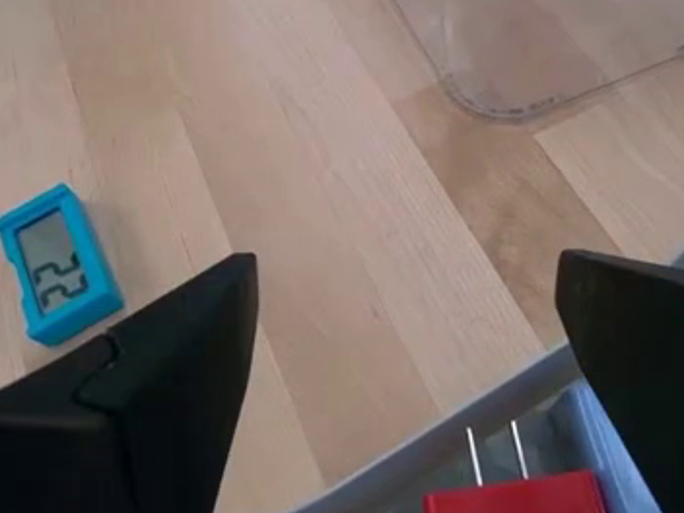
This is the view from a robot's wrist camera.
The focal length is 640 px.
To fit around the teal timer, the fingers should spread 35 mm.
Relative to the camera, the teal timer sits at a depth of 265 mm.
